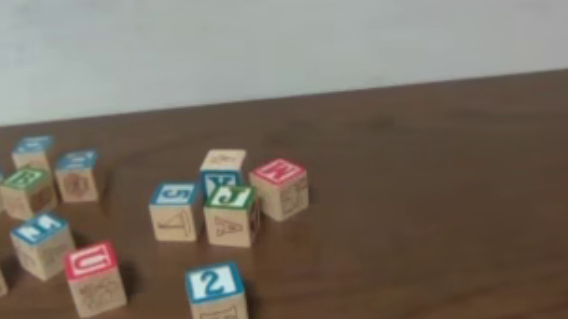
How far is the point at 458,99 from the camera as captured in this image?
588 millimetres

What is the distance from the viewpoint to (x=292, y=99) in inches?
24.37

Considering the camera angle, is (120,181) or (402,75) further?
(402,75)

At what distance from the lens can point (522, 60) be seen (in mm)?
619

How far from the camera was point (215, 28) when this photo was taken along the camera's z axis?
586 mm

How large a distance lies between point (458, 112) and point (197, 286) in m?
0.33

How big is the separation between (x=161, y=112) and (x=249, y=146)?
0.420 ft

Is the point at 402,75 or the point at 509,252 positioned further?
the point at 402,75

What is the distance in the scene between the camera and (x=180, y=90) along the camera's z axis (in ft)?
2.01

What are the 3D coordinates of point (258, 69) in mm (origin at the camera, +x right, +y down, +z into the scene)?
(-27, -88, 608)

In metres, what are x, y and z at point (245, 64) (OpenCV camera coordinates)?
(-0.040, -0.093, 0.604)

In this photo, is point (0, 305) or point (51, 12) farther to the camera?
point (51, 12)

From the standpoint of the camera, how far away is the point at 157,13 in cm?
57.5

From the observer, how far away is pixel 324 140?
535 mm

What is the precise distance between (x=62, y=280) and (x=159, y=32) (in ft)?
0.94

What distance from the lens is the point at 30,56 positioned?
586 mm

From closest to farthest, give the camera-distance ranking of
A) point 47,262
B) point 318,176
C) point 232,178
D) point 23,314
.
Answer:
point 23,314 < point 47,262 < point 232,178 < point 318,176

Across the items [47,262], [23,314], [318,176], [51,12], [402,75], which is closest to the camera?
[23,314]

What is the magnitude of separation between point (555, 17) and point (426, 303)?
368mm

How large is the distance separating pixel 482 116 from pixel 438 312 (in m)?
0.26

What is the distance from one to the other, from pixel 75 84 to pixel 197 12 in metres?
0.15

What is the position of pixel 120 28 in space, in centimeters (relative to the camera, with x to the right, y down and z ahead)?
(-15.9, -12.6, 58.0)

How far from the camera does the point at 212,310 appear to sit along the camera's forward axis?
320 mm
